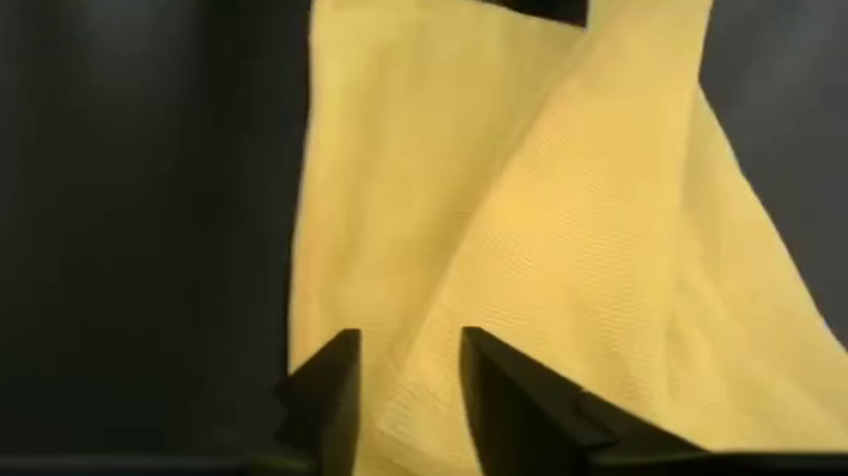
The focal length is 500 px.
Q1. Fingertips to the yellow cloth located at (530, 206), what's the distance? Round it.
A1. around 8 cm

